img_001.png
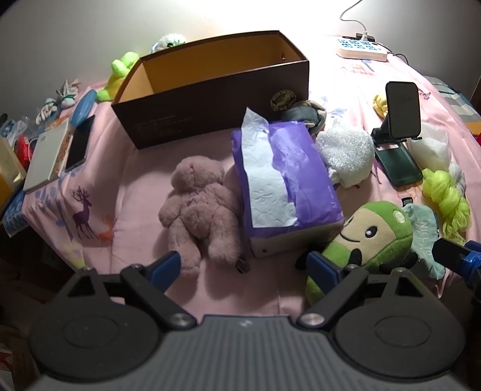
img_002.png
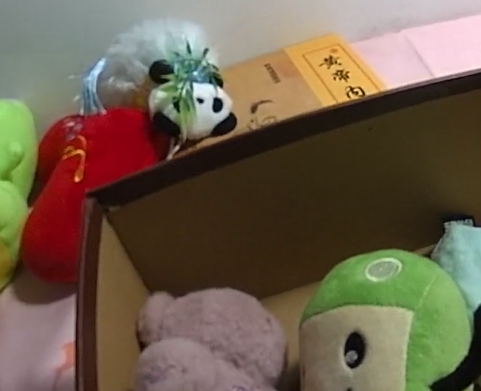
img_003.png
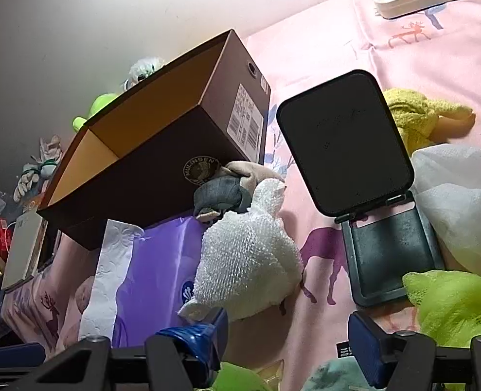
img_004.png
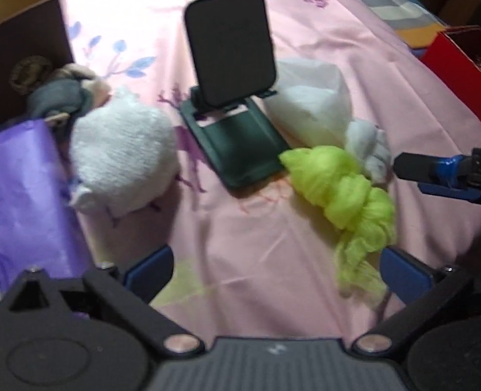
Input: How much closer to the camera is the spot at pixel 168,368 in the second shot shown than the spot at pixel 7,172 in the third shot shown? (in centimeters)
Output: 92.7
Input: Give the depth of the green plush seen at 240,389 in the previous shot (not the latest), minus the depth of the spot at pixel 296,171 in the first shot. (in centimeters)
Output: -4.3
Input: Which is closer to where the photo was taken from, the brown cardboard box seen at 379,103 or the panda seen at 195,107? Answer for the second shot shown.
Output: brown cardboard box
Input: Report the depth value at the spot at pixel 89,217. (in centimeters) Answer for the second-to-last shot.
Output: 46.4
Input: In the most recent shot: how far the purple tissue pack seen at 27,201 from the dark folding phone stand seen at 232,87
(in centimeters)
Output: 17.3
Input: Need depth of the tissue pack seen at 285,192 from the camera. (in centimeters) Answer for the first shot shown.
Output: 21.5
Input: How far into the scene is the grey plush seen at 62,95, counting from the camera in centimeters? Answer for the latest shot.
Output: 24.1
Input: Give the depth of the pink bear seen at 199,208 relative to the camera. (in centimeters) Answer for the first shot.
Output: 25.2
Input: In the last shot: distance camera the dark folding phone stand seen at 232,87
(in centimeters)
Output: 24.6
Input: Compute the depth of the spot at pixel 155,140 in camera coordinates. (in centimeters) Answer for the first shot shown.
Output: 36.9
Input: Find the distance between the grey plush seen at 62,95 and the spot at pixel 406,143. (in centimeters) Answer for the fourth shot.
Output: 35.0
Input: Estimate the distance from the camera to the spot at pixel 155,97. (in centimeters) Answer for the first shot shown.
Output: 28.7
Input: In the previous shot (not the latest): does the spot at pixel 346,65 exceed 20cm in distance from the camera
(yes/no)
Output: Yes
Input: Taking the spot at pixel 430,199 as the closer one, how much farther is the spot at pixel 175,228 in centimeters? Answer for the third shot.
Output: 11.9
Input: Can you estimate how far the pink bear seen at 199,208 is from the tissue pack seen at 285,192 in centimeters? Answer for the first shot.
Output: 10.0
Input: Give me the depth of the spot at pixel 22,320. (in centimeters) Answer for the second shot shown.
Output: 35.6
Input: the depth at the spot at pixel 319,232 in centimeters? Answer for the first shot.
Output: 21.8
